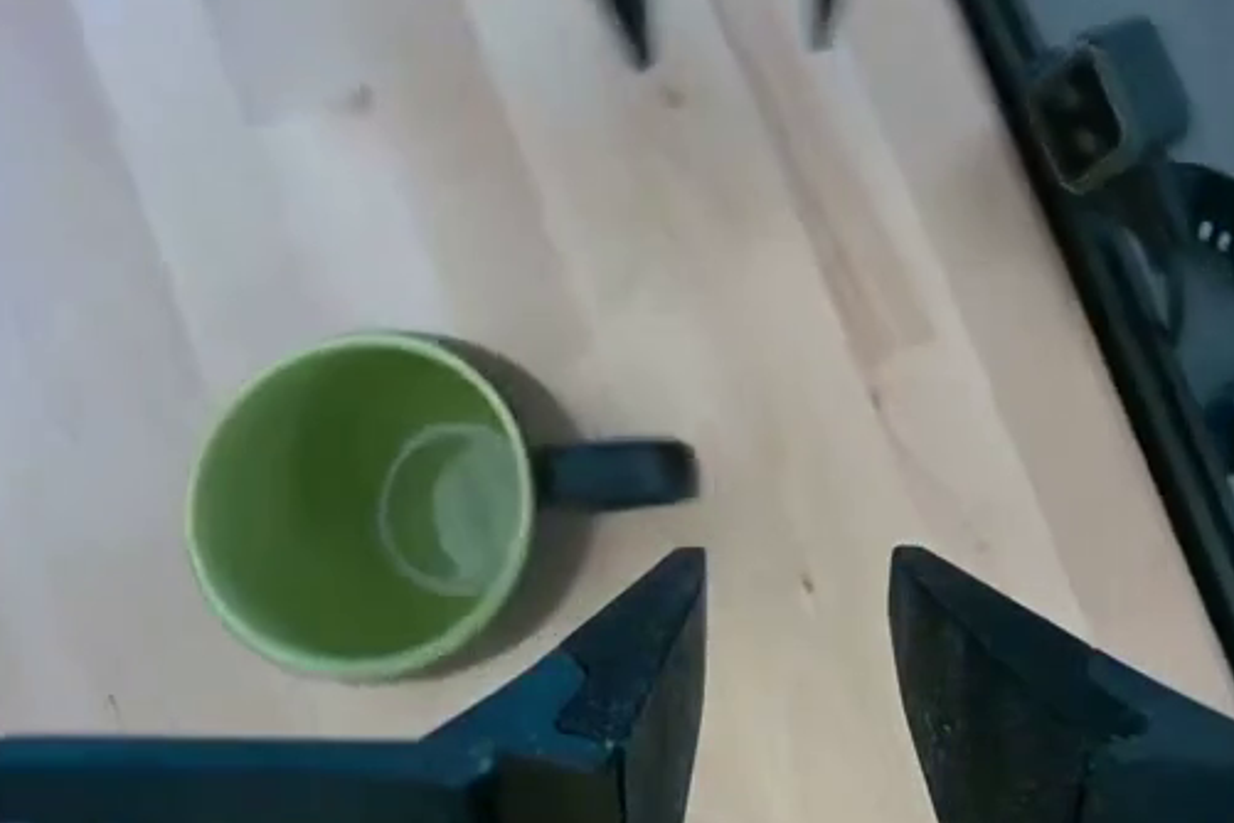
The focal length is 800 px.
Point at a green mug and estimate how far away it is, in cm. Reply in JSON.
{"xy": [373, 486], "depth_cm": 28.9}
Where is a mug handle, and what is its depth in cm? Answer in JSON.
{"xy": [602, 476], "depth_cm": 27.9}
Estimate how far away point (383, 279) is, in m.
0.299
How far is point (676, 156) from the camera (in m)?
0.310
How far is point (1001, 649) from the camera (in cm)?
7.4
